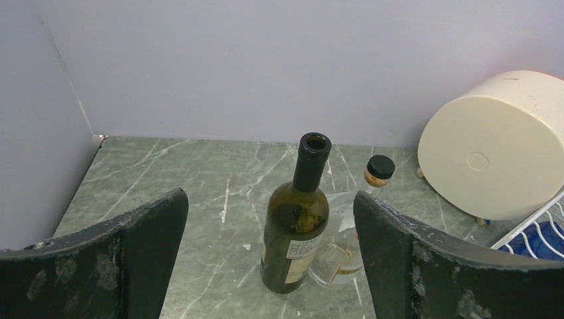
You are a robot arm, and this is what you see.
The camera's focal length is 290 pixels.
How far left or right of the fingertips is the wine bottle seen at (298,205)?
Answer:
25 mm to the right
